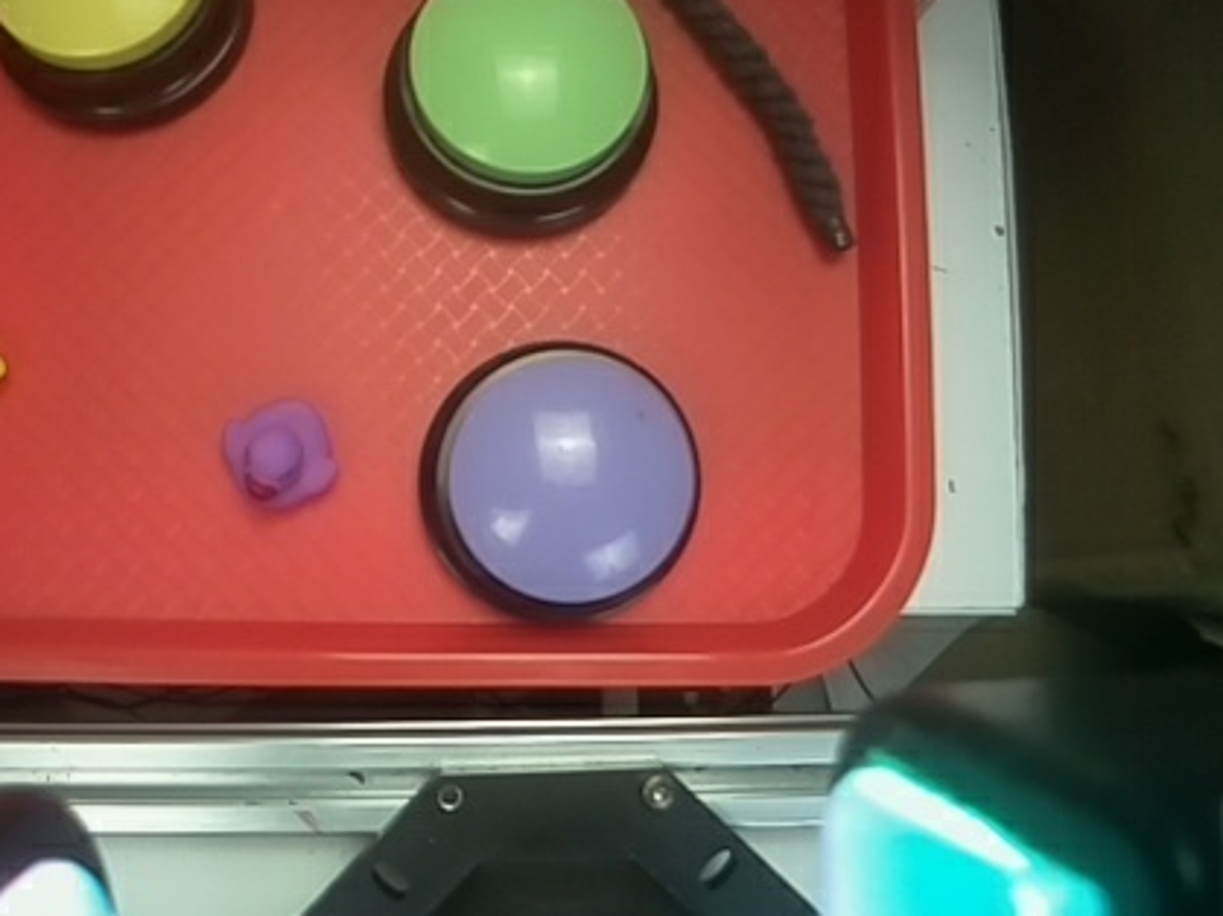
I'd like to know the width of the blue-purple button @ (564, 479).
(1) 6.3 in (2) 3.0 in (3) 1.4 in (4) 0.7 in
(2)

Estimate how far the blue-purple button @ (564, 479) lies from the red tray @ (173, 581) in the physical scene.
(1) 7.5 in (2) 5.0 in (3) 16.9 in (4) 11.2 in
(2)

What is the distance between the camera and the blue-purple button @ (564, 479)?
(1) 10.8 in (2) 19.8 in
(1)

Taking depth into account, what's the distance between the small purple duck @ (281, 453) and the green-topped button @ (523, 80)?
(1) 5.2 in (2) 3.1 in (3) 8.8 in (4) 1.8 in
(1)

